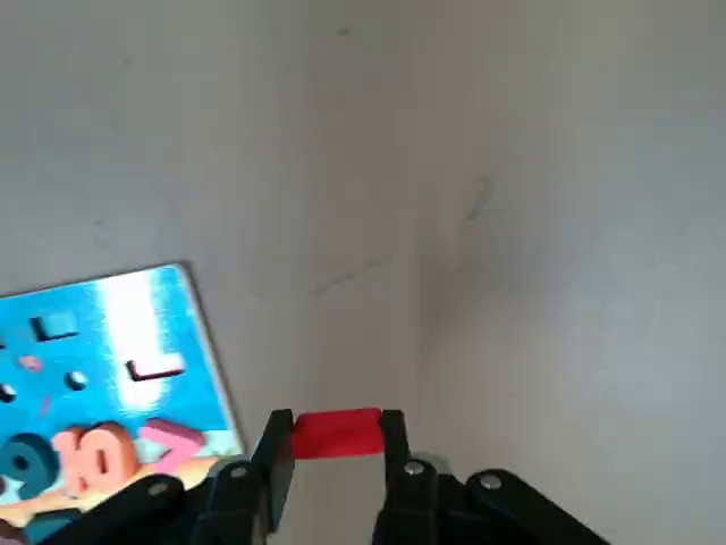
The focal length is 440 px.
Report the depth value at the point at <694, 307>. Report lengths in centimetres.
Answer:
21.4 cm.
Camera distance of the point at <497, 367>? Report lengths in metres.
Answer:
0.228 m.
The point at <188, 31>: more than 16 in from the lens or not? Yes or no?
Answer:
No.
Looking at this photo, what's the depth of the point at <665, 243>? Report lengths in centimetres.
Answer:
20.8 cm.
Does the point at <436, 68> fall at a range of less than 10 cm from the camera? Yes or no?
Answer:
No.
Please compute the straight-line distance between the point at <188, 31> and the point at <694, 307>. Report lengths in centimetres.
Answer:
27.5 cm.
